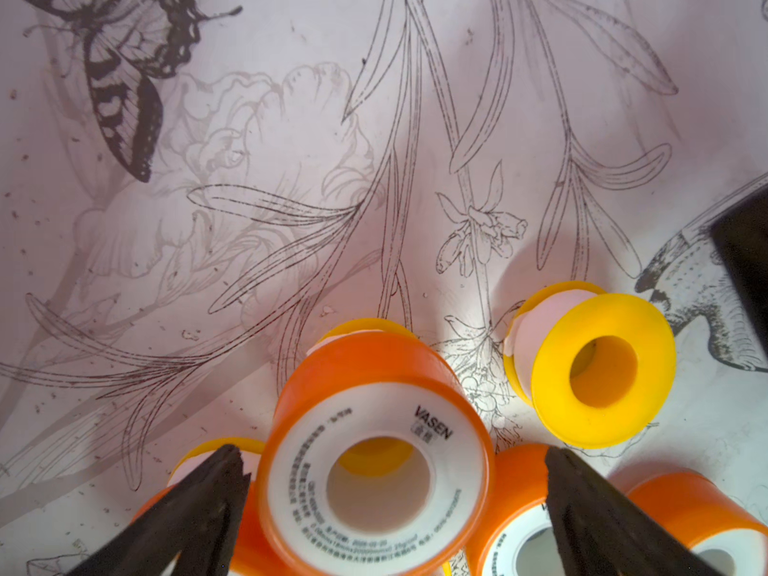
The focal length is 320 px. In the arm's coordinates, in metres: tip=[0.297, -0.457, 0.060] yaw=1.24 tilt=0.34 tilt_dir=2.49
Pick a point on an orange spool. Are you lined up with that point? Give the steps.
Orange spool: pixel (376, 399)
Going straight down, the gripper lands at: (386, 390)
Offset right in the image ≈ -0.006 m
Offset up in the image ≈ 0.022 m (as if seen from straight overhead; perspective puts the point's pixel below the landing spot)
Image right, in the arm's axes = (cos(yaw), sin(yaw)) = (cos(1.24), sin(1.24)) = (0.325, 0.946)
Image up, in the arm's axes = (-sin(yaw), cos(yaw)) = (-0.946, 0.325)
Move = offset right × image right + offset up × image up = -0.006 × (0.325, 0.946) + 0.022 × (-0.946, 0.325) = (-0.023, 0.001) m
New position = tip + move = (0.297, -0.457) + (-0.023, 0.001) = (0.274, -0.456) m
Length of the move = √((-0.023)² + 0.001²) = 0.023 m
Lined up (within 0.02 m)? 0.023 ≥ 0.02, so no
